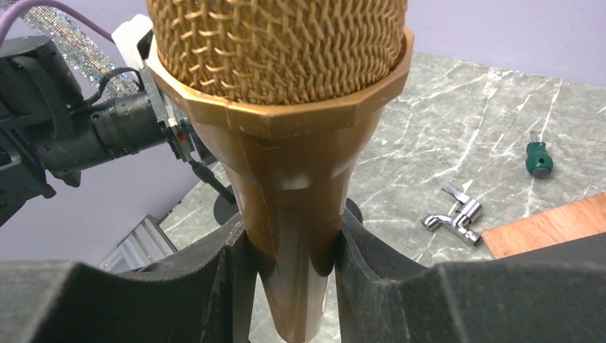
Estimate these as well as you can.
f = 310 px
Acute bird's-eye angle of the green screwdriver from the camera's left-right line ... 74°
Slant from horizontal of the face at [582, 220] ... 2°
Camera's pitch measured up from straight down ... 41°
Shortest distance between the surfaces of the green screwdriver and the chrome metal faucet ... 9.7 centimetres
